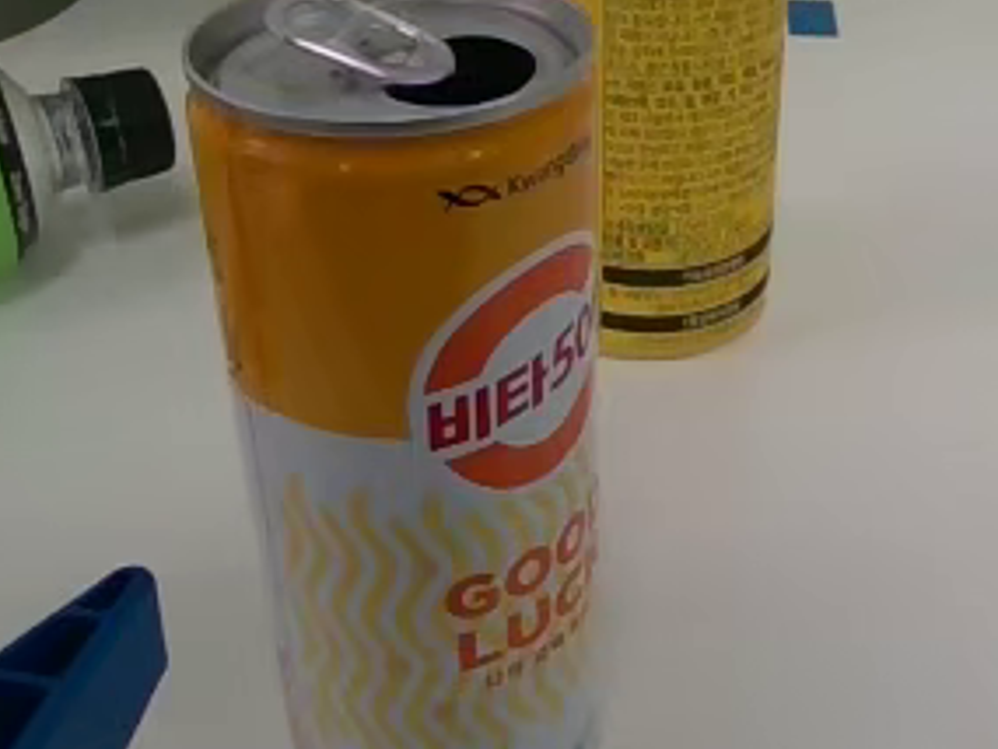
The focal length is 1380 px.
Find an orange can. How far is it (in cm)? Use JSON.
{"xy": [414, 407], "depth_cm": 17.4}
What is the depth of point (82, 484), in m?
0.298
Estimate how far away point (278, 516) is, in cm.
19.2
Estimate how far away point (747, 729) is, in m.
0.246
